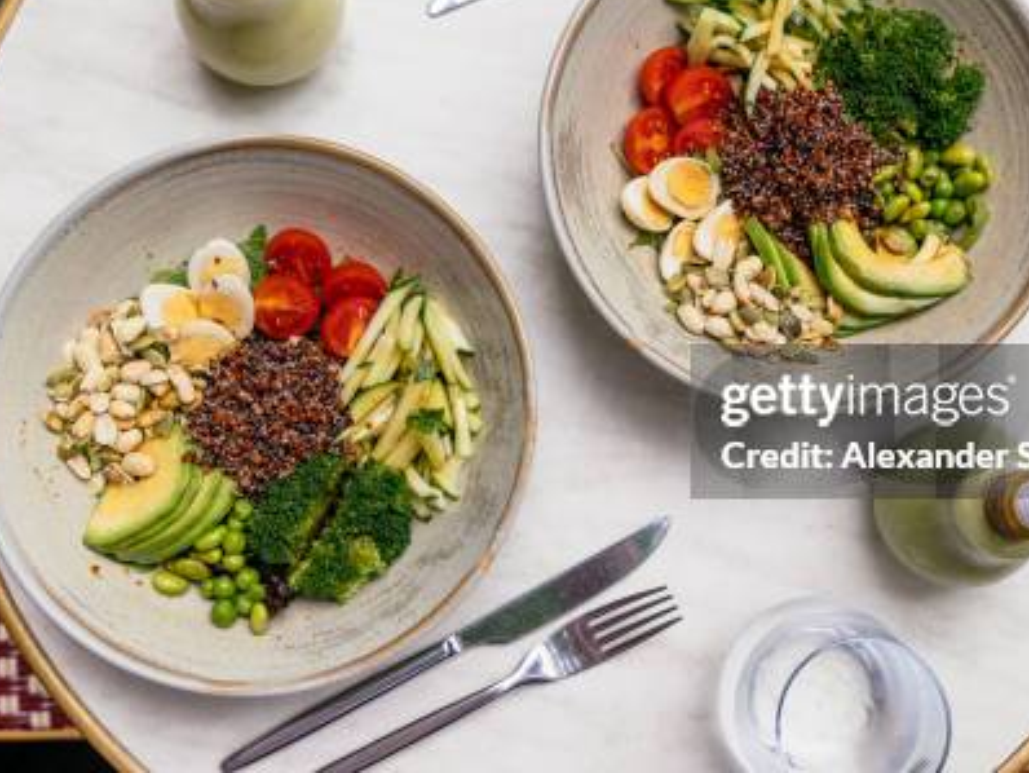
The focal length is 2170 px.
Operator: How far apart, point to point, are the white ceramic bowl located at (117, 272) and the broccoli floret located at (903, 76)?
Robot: 365 millimeters.
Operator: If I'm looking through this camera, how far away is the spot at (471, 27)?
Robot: 1011 millimeters.
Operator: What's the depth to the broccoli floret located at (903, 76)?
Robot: 982 millimeters.
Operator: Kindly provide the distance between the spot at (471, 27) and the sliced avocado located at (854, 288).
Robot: 215 millimeters.
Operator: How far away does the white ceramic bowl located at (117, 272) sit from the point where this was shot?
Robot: 968 millimeters.
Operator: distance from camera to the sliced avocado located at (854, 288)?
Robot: 965 millimeters.
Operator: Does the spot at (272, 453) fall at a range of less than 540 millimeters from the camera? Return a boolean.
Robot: False
